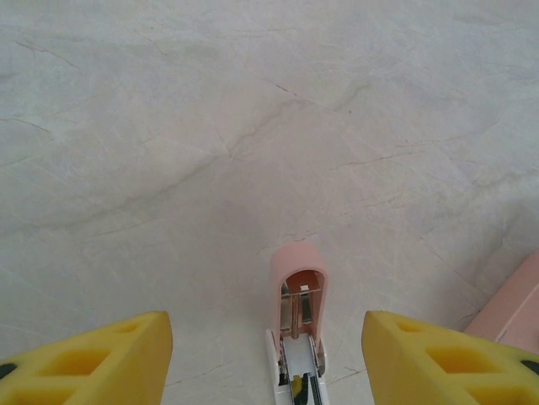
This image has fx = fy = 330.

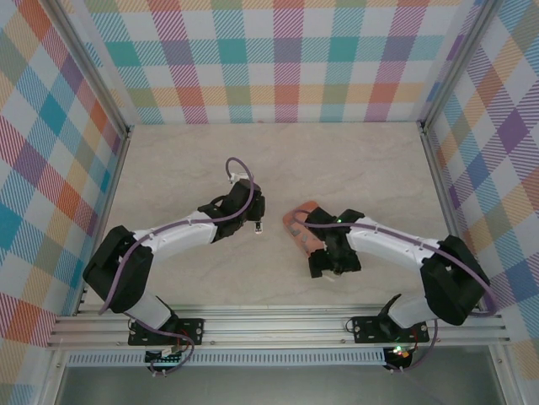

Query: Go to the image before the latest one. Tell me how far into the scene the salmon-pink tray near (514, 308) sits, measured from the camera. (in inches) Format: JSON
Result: {"result_in": 6.3}
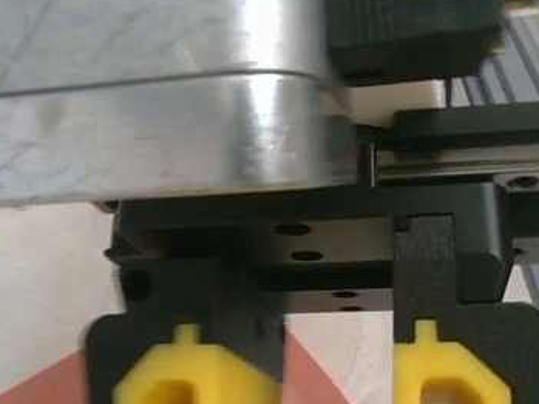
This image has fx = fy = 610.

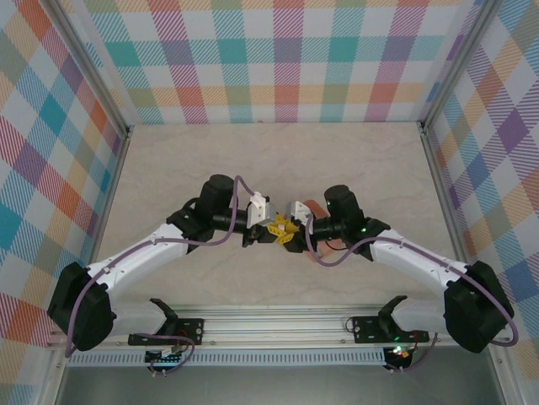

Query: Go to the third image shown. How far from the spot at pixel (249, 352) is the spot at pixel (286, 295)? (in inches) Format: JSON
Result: {"result_in": 0.9}
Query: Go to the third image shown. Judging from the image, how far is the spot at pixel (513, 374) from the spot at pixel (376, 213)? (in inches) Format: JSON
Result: {"result_in": 1.4}
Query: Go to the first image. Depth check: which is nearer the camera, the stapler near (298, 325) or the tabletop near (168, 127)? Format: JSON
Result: {"result": "stapler"}
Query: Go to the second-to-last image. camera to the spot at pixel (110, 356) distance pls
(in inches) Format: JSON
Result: {"result_in": 4.4}
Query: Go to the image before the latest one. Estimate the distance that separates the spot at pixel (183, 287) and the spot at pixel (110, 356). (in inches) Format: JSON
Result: {"result_in": 0.7}
